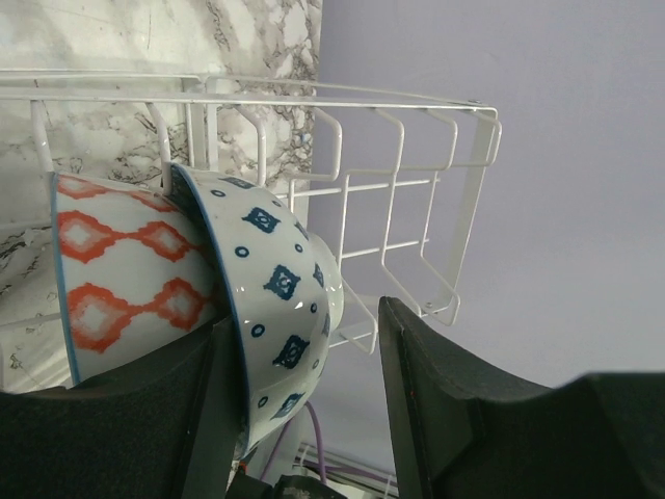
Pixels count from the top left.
From the viewpoint of this photo, the surface at x=544, y=247 is 53 cm away.
Of the surface at x=103, y=192 and the surface at x=323, y=150, the one sitting further away is the surface at x=323, y=150.
The depth of the surface at x=335, y=28 is 51 cm.
By my estimate, the surface at x=234, y=291 is 11 cm from the camera.
Looking through the camera, the surface at x=175, y=190 is about 15 cm away.
The distance separating the surface at x=175, y=190 and the surface at x=577, y=358 is roughly 60 cm.
